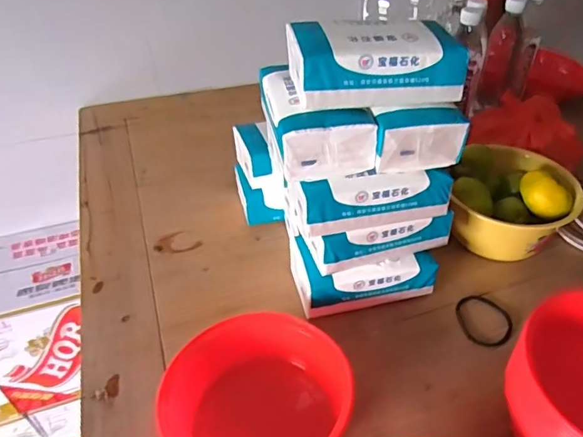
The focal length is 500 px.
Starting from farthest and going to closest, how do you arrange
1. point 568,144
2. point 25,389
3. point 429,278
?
point 25,389, point 568,144, point 429,278

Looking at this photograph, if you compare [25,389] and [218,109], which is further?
[25,389]

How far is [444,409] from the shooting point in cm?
47.7

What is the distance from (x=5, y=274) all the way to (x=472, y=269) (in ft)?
2.865

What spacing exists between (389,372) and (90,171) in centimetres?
57.1

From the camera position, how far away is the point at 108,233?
0.712 meters

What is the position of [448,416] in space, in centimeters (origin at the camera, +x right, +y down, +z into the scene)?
(15.4, 19.5, 47.2)

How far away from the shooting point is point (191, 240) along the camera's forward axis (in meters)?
0.691

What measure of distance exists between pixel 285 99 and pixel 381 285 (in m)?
0.229

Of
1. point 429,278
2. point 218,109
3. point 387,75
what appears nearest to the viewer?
point 387,75

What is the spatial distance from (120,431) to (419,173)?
38.1cm

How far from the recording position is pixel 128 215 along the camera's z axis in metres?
0.737

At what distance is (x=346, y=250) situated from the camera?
0.528 metres

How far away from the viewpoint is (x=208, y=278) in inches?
25.23

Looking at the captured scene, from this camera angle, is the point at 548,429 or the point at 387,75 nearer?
the point at 548,429

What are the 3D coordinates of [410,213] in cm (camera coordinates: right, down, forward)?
(12.5, -0.6, 51.4)

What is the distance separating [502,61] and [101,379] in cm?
78.1

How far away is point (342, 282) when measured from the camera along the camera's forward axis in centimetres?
54.9

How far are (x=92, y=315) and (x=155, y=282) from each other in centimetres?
7.7

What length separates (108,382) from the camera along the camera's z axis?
1.730 feet

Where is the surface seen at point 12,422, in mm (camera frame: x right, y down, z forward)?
(-585, 433, 1126)

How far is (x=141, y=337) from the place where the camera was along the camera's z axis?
566 millimetres

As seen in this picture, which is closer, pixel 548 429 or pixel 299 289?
pixel 548 429
